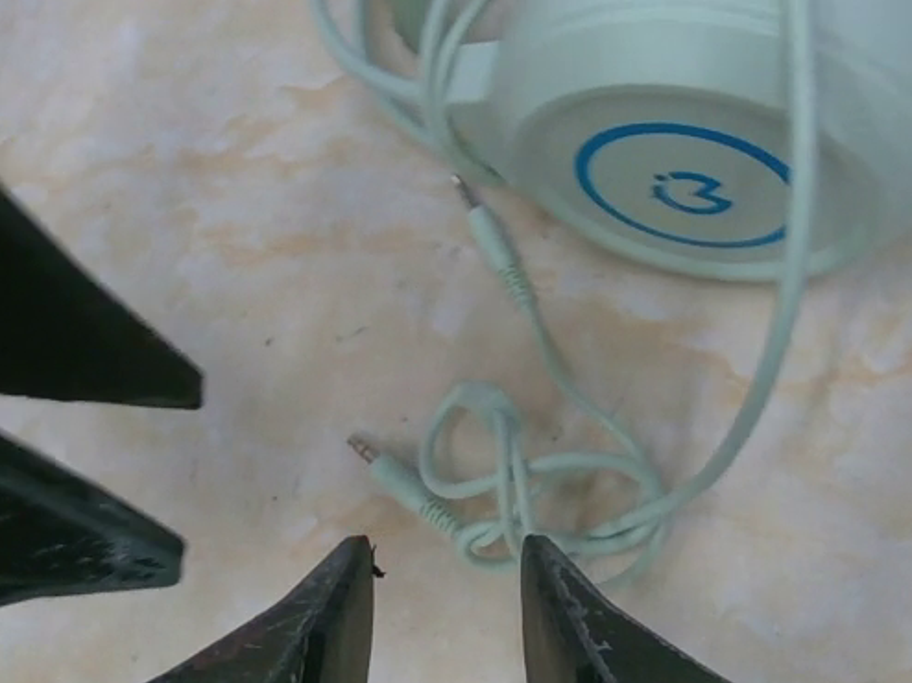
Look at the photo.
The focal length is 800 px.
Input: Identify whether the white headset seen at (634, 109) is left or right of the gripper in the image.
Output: right
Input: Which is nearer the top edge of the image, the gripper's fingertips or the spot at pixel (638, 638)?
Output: The gripper's fingertips
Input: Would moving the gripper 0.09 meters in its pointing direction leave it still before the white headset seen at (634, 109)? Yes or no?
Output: No
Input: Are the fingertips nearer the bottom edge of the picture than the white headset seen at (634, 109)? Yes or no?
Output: Yes
